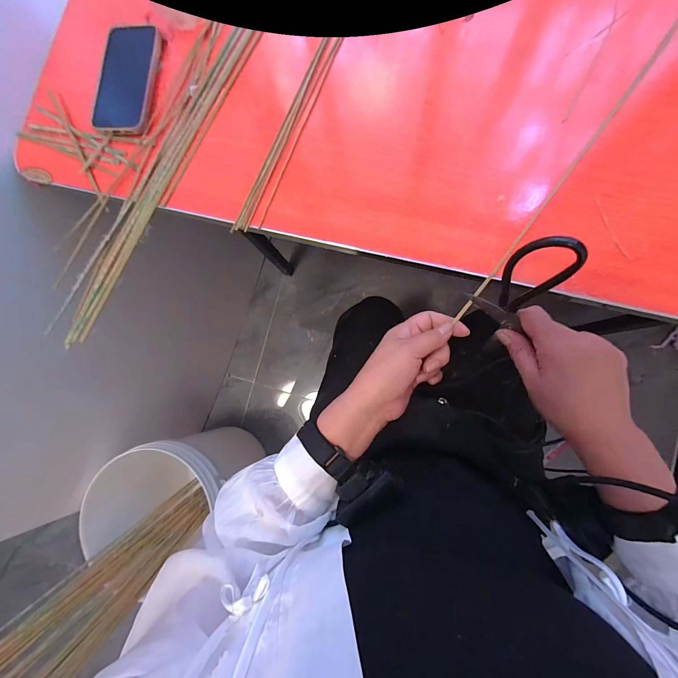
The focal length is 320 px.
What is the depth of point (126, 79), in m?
0.400
